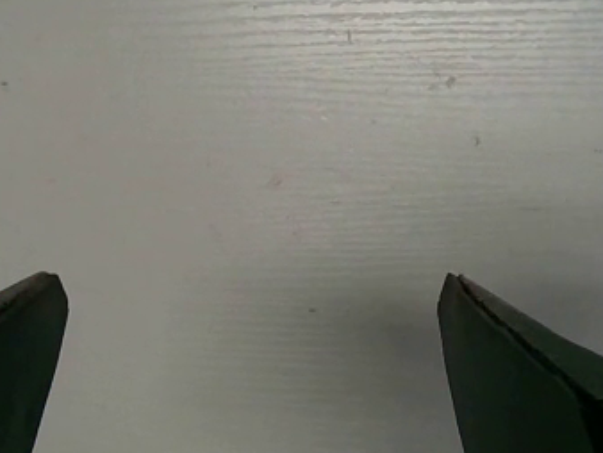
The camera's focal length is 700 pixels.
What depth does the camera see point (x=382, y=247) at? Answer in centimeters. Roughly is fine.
The camera is 27 cm from point (x=382, y=247).
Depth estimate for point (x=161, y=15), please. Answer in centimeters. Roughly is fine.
Depth: 27 cm.
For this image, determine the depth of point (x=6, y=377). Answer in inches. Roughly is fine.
Roughly 5 in.
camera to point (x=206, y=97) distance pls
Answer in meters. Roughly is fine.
Looks like 0.27 m.
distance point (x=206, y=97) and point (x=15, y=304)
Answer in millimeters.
Best guess: 166 mm.
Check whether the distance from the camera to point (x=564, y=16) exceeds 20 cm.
Yes
